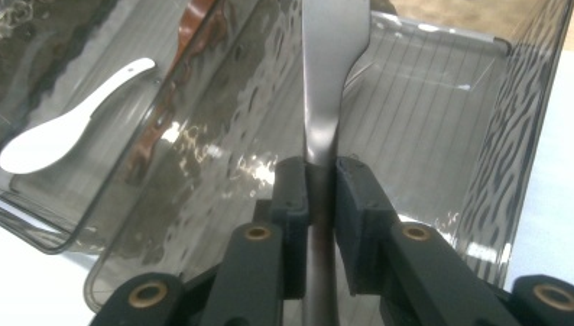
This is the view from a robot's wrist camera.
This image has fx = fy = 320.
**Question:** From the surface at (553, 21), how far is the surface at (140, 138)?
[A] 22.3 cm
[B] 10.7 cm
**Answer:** A

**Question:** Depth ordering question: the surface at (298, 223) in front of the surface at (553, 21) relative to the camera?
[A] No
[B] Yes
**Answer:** B

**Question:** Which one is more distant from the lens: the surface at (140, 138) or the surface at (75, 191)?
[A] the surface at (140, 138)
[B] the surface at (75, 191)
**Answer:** B

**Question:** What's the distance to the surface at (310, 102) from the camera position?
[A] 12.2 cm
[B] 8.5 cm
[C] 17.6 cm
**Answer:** B

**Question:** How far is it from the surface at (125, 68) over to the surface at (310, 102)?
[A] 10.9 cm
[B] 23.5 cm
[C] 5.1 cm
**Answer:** B

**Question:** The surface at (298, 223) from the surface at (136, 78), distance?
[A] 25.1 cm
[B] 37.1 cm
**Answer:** A

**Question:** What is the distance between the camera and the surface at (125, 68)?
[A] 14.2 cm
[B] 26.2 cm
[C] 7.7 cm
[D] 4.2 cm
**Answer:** B

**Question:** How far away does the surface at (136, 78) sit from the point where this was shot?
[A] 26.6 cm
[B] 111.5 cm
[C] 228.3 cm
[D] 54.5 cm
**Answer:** A

